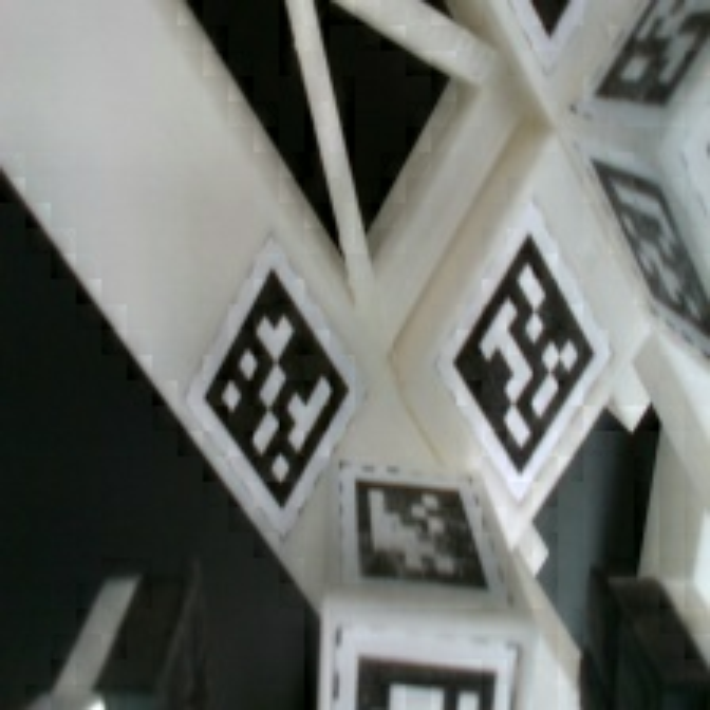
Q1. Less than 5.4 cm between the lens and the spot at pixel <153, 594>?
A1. no

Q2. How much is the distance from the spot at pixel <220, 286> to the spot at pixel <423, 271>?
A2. 4.0 cm

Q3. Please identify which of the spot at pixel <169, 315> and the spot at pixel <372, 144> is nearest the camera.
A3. the spot at pixel <169, 315>

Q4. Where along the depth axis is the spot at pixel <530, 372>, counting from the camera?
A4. 9.9 cm

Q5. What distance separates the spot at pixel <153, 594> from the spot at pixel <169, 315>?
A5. 2.9 cm

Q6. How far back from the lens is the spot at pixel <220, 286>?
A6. 9.2 cm

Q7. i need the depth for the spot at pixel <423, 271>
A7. 10.1 cm

